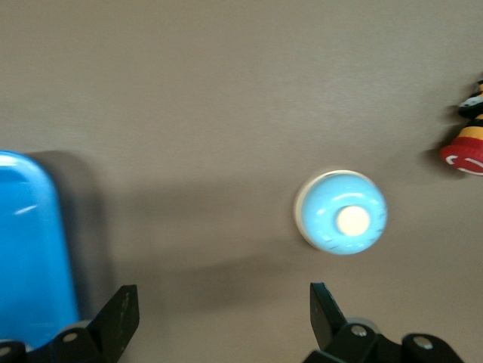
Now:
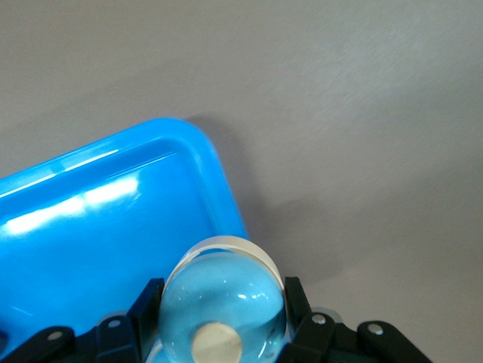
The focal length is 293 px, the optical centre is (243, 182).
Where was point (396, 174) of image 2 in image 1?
[228, 250]
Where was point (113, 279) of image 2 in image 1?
out of view
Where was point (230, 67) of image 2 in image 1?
[100, 115]
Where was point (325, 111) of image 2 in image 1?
[177, 178]
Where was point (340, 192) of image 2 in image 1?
[175, 253]
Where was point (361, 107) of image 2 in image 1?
[209, 183]
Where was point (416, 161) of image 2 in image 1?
[247, 243]
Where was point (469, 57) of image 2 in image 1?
[310, 165]
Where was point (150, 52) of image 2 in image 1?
[29, 80]
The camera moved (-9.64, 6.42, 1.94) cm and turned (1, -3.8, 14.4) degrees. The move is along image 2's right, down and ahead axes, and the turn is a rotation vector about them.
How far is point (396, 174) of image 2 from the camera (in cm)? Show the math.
Same point in image 1: (228, 250)
Lens distortion: small
With the camera's turn undone = (228, 250) rotated by (-1, 3.8, -14.4) degrees = (265, 255)
Shift in x = 265 − 396 = -131 px
Pixels from centre = 265 − 243 = 22 px
Depth = (focal length × move right − pixels from centre × move ahead) / shift = (293 × (-9.64) − 22 × 1.94) / (-131) = (-2824.52 − 42.68) / (-131) = -2867.2 / (-131) = 21.9 cm
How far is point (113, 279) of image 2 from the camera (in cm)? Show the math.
Same point in image 1: out of view, so can't triangulate
Estimated depth ≈ 23.6 cm
